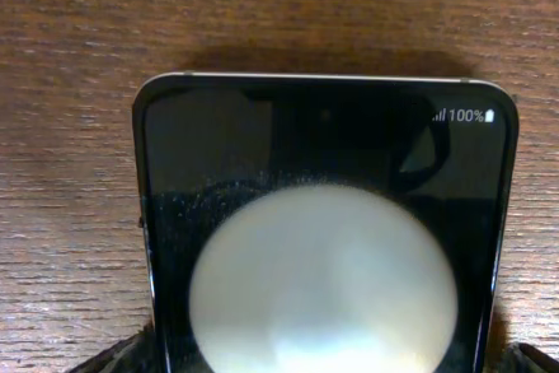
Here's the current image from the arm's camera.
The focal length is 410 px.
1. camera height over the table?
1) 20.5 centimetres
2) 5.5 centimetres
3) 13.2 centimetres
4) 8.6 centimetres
4)
